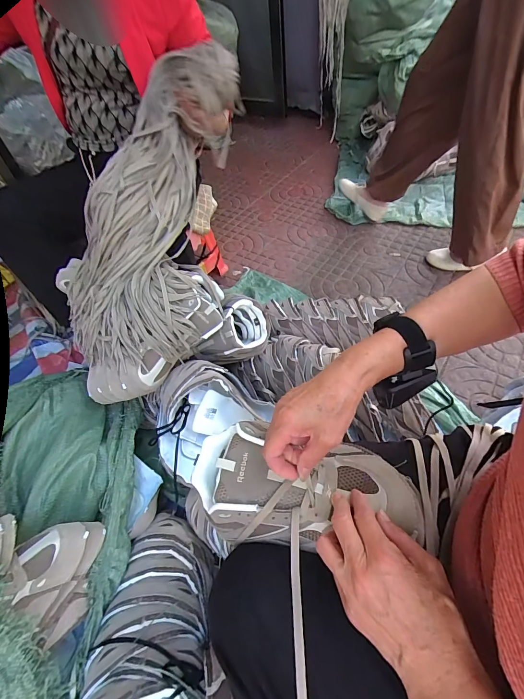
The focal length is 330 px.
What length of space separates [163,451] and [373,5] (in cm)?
181.9

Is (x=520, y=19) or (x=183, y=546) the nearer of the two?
(x=183, y=546)

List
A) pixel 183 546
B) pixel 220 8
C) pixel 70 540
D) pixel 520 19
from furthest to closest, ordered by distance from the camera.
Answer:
pixel 220 8 > pixel 520 19 > pixel 183 546 > pixel 70 540

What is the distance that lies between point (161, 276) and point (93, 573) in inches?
19.48

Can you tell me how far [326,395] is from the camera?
32.1 cm

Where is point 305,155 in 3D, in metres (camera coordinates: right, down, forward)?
(0.225, -1.008, 1.710)

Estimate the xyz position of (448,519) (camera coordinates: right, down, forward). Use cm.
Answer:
(19.5, 17.7, 34.4)

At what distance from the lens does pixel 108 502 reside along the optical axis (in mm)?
584

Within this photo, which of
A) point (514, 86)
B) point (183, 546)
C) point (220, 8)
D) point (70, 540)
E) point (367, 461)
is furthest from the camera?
point (220, 8)

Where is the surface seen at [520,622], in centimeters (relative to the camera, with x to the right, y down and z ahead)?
(15.7, 16.5, 19.9)

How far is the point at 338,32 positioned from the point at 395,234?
0.982 metres

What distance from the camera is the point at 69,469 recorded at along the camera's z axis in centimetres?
60.1

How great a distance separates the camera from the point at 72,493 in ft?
1.942

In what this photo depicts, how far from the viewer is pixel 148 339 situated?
1.906 ft

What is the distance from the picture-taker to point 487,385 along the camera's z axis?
850 millimetres

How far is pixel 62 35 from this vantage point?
0.613 meters

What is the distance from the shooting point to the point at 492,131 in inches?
31.79

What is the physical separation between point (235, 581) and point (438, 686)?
192 millimetres

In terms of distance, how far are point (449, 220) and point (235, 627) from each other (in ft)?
4.812

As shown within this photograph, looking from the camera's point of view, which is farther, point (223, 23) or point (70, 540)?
point (223, 23)

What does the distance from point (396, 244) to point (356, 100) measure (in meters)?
0.917

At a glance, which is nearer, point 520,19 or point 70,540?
point 70,540

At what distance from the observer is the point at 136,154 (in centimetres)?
61.4
